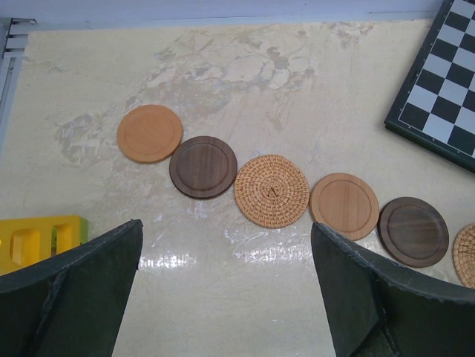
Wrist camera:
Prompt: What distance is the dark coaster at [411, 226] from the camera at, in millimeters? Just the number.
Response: 365

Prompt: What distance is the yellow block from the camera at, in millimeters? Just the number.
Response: 254

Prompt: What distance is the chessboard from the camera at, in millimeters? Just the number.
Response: 408

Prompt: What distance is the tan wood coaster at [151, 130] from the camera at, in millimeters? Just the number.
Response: 399

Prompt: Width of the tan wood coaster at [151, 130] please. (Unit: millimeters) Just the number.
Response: 88

